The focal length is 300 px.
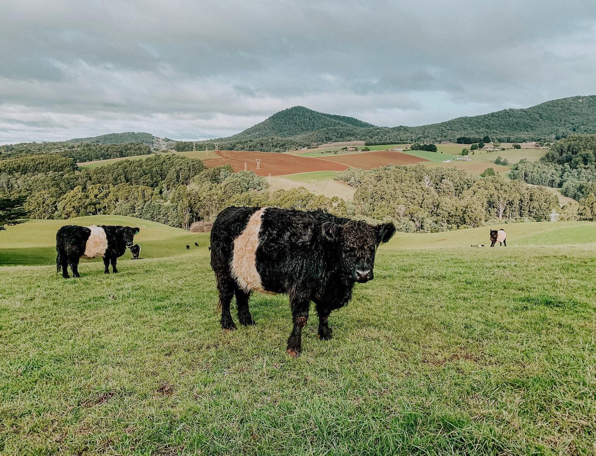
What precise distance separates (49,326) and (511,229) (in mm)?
42409

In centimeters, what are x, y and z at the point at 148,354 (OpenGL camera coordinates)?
(-247, -209, -503)

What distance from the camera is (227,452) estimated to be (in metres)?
2.93

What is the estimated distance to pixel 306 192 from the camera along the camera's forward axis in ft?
253

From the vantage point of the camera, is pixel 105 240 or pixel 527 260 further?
pixel 105 240

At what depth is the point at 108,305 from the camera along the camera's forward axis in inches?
318

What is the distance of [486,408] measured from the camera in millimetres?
3289

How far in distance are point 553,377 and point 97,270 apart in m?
16.1

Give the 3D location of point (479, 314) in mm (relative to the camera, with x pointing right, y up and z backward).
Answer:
(3649, -1747, -6133)

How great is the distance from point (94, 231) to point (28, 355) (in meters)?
8.96

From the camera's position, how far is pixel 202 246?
140ft

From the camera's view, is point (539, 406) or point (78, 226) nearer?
point (539, 406)

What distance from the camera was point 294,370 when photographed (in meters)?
4.39

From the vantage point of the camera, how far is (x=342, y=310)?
7.06 m

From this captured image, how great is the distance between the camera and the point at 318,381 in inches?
160

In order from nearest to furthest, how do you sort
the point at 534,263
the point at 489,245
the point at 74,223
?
the point at 534,263
the point at 489,245
the point at 74,223

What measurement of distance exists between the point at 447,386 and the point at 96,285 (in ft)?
36.3

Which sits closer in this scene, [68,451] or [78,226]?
[68,451]

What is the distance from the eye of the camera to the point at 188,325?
21.2 ft

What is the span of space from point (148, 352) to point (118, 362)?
17.3 inches

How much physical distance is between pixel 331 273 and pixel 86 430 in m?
3.69

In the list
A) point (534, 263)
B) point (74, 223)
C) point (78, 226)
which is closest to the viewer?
point (534, 263)

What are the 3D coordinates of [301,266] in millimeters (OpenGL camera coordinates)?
(52, -654, -5141)
